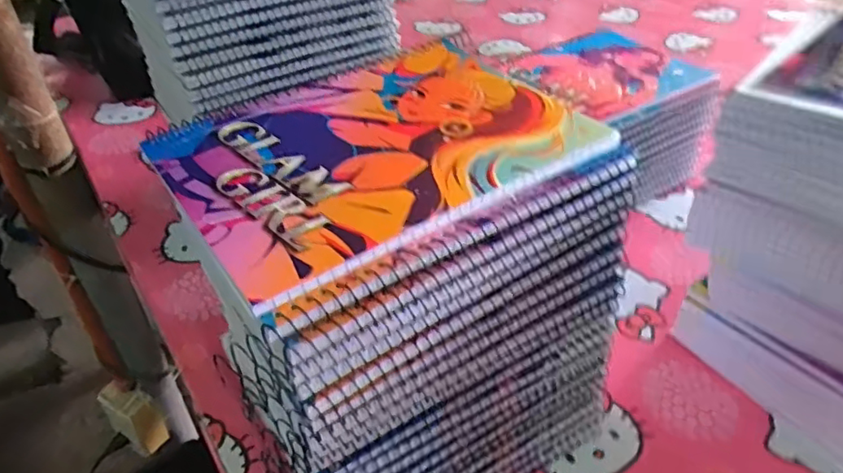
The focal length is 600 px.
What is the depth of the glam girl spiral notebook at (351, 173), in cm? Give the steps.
Edge pixels: (240, 292), (609, 125)
Actual size ≈ 20.3 cm
Apparent size = √((609 - 240)² + (292 - 125)²) = 405 px
Depth = focal length · actual size / apparent size = 600 · 20.3 / 405 = 30.1 cm
